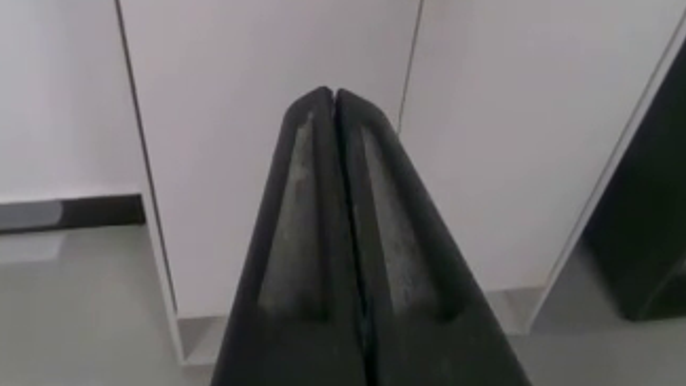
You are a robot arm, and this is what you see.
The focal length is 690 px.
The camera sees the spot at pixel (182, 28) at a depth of 0.521 m.
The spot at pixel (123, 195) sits 1.056 m from the camera.
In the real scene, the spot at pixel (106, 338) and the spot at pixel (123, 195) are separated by 0.216 m, point to point.
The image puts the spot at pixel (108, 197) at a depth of 1.054 m.
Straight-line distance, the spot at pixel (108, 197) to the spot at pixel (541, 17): 0.719 m.
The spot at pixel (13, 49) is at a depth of 0.822 m.
